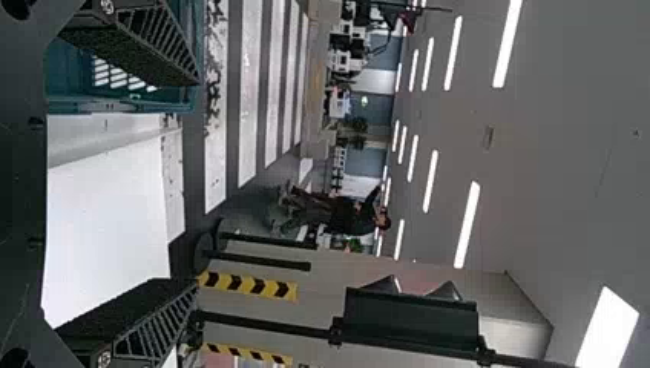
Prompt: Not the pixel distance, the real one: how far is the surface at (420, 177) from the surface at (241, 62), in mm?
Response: 5528 mm.

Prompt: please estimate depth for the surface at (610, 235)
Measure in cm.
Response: 197.0 cm.

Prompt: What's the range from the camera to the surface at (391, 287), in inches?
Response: 77.8 in.

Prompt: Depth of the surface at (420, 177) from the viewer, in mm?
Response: 7614 mm.

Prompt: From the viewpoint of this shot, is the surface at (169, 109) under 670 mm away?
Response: Yes.

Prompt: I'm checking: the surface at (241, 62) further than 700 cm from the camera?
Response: No.

